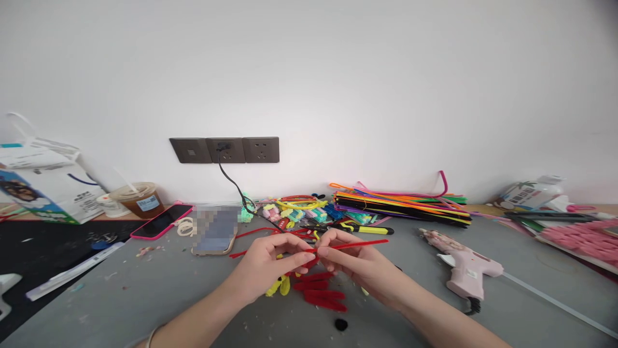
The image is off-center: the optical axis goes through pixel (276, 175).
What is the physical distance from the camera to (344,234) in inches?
8.98

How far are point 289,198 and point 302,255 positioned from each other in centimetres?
24.5

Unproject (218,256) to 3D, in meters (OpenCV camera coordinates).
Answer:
(-0.117, 0.216, 0.302)

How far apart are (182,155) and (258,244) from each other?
1.059ft

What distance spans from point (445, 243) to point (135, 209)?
2.363ft

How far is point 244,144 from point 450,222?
53.2 centimetres

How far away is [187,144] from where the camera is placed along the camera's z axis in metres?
0.356

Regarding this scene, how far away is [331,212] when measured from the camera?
1.237 ft

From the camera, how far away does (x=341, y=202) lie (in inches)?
13.44

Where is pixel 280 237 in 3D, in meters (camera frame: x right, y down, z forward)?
(0.006, 0.121, 0.219)

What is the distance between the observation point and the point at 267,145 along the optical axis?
1.149 ft

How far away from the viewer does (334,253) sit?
7.83 inches

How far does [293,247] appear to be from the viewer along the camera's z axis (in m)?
0.233

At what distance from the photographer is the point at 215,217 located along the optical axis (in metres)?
0.401

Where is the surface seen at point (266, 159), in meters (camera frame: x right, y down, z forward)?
(-0.025, -0.049, 0.374)

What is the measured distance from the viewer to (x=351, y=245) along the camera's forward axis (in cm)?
21.3

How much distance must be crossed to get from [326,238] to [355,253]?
0.049 metres
